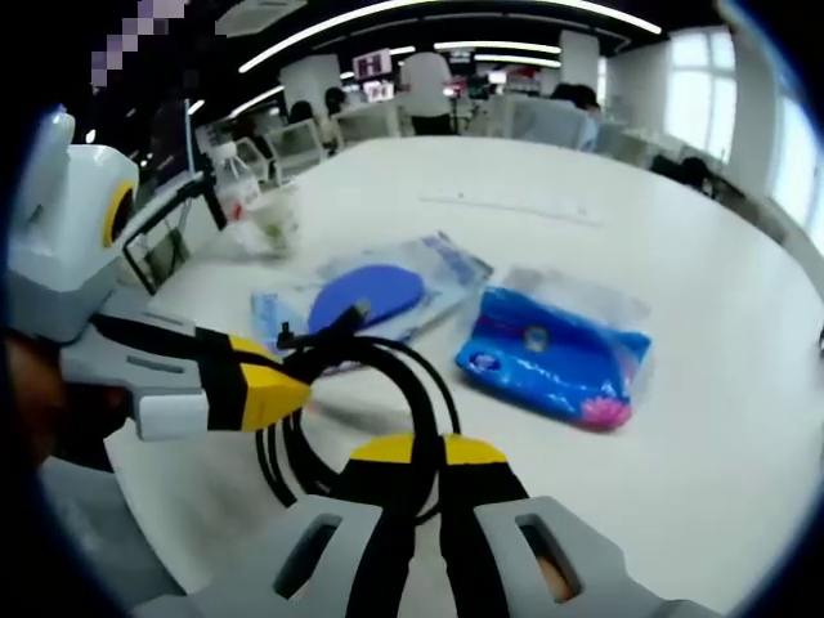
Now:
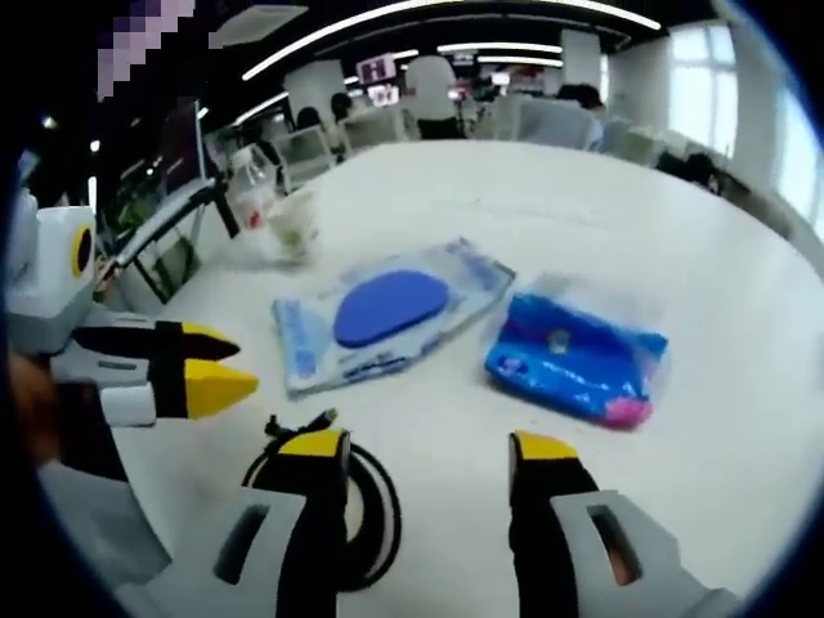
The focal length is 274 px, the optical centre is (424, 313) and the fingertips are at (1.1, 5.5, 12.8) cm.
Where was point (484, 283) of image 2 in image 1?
[459, 277]
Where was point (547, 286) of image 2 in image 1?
[520, 281]
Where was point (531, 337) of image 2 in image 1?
[506, 334]
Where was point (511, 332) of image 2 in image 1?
[486, 328]
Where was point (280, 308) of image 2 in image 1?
[257, 301]
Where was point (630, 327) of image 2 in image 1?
[610, 326]
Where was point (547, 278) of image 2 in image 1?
[520, 273]
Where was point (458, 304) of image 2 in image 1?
[433, 299]
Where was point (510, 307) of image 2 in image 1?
[482, 302]
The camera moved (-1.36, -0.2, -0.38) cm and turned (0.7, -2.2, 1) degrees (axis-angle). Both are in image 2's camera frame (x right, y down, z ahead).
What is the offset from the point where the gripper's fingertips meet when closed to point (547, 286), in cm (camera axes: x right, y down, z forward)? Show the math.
Match in image 1: (520, 281)
Lens distortion: too large to triangulate
Estimated depth ≈ 17.1 cm
Right of the camera ≈ 8.3 cm
Down from the camera ≈ -1.8 cm
From the fingertips = (right, down, depth) - fingertips = (8.3, -1.8, 17.1) - (1.1, 5.5, 12.8) = (7.2, -7.3, 4.3) cm
Would closing now pinch that exact spot? no
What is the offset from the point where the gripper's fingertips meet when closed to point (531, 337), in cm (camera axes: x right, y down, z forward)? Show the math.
Match in image 1: (506, 334)
Lens distortion: too large to triangulate
Estimated depth ≈ 19.0 cm
Right of the camera ≈ 7.9 cm
Down from the camera ≈ 1.8 cm
From the fingertips = (right, down, depth) - fingertips = (7.9, 1.8, 19.0) - (1.1, 5.5, 12.8) = (6.8, -3.7, 6.2) cm
Would closing now pinch that exact spot? no
